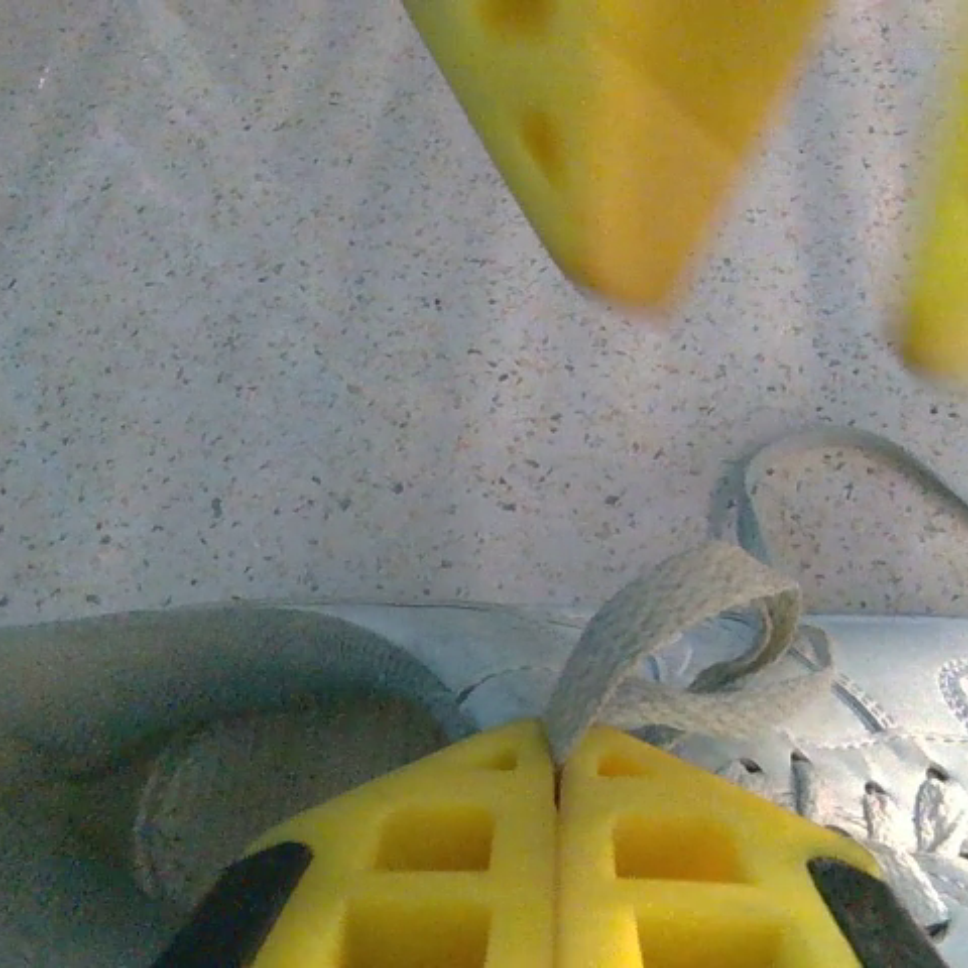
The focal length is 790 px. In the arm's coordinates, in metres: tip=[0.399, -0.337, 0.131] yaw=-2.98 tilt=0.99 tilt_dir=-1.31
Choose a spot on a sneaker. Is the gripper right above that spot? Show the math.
Sneaker: pixel (97, 761)
Where the gripper would land: (631, 850)
Gap right in the picture ≈ -0.094 m
Gap up in the picture ≈ 0.009 m
Picture right, in the arm's axes = (cos(yaw), sin(yaw)) = (cos(-2.98), sin(-2.98)) = (-0.987, -0.161)
Picture up, in the arm's axes = (-sin(yaw), cos(yaw)) = (0.161, -0.987)
Move = gap right * picture right + gap up * picture up = -0.094 * (-0.987, -0.161) + 0.009 * (0.161, -0.987) = (0.094, 0.006) m
New position = tip + move = (0.399, -0.337) + (0.094, 0.006) = (0.493, -0.331) m
Length of the move = sqrt(0.094^2 + 0.006^2) = 0.094 m
Lined up (within 0.02 m)? 0.094 >= 0.02, so no
